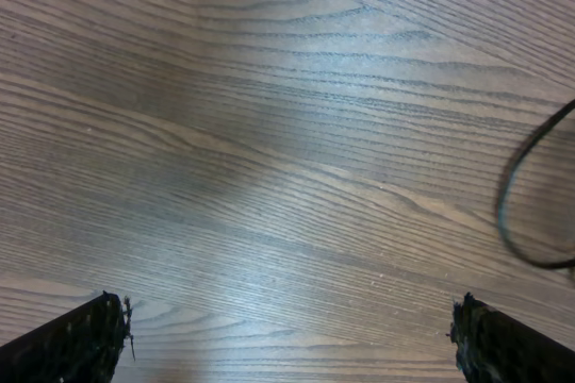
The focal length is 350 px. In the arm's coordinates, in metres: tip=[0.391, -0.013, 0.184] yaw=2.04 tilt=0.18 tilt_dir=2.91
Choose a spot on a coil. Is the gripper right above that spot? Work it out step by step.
Coil: pixel (534, 181)
Going straight down, the gripper lands at: (265, 160)
Offset right in the image ≈ 0.238 m
Offset up in the image ≈ -0.023 m
Image right, in the arm's axes = (cos(yaw), sin(yaw)) = (cos(2.04), sin(2.04)) = (-0.452, 0.892)
Image up, in the arm's axes = (-sin(yaw), cos(yaw)) = (-0.892, -0.452)
Move = offset right × image right + offset up × image up = 0.238 × (-0.452, 0.892) + (-0.023) × (-0.892, -0.452) = (-0.087, 0.223) m
New position = tip + move = (0.391, -0.013) + (-0.087, 0.223) = (0.304, 0.210) m
Length of the move = √((-0.087)² + 0.223²) = 0.239 m
Lined up (within 0.02 m)? 0.239 ≥ 0.02, so no
